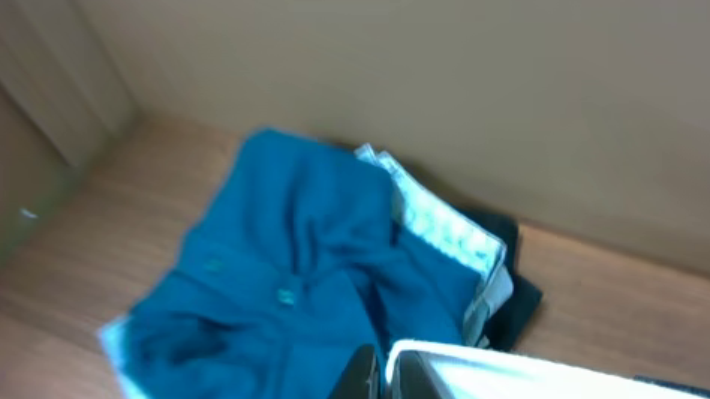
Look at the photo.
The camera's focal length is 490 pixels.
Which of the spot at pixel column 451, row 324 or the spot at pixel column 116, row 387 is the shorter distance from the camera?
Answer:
The spot at pixel column 451, row 324.
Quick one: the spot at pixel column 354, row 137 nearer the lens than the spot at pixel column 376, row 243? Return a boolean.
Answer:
False
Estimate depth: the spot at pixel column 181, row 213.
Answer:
0.541 meters.
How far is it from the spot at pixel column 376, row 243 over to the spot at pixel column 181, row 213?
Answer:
0.266 meters.
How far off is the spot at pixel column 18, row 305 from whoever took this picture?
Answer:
0.496 meters.
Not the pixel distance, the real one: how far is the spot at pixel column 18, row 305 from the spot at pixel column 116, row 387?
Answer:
0.149 meters.
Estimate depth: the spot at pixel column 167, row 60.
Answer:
0.536 meters.
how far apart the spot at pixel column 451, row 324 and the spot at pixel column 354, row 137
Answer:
0.232 meters.
